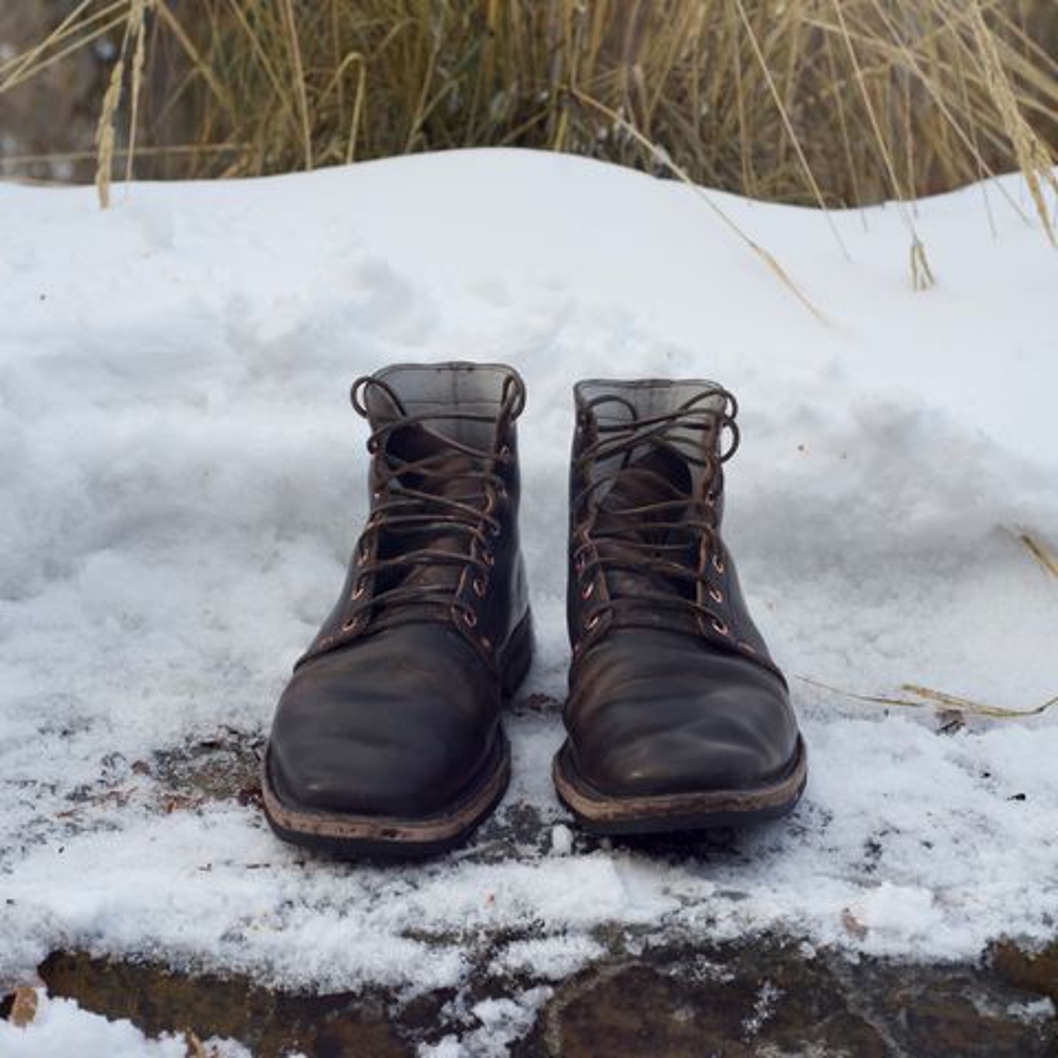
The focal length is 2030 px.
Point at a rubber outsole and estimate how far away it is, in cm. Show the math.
Position in the image: (406, 829)
Edge pixels: (305, 847), (527, 673)
Apparent span = sqrt((527 - 305)^2 + (847 - 673)^2) = 282 px
Real span ≈ 12.6 cm
Depth = focal length * real span / apparent span = 2030 * 12.6 / 282 = 90.7 cm
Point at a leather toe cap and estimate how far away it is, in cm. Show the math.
Position in the image: (677, 719)
Edge pixels: (569, 708), (796, 732)
Apparent span = sqrt((796 - 569)^2 + (732 - 708)^2) = 228 px
Real span ≈ 10.6 cm
Depth = focal length * real span / apparent span = 2030 * 10.6 / 228 = 94.4 cm
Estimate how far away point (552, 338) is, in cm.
127.3
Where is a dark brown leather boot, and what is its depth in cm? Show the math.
Position in the image: (415, 629)
Edge pixels: (366, 854), (472, 364)
Apparent span = sqrt((472 - 366)^2 + (854 - 364)^2) = 501 px
Real span ≈ 24.6 cm
Depth = focal length * real span / apparent span = 2030 * 24.6 / 501 = 99.7 cm
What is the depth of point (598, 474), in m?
1.065
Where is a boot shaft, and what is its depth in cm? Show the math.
Position in the image: (437, 505)
Edge pixels: (422, 620), (455, 364)
Apparent span = sqrt((455 - 422)^2 + (620 - 364)^2) = 258 px
Real span ≈ 13.4 cm
Depth = focal length * real span / apparent span = 2030 * 13.4 / 258 = 105.4 cm
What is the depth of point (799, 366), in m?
1.246
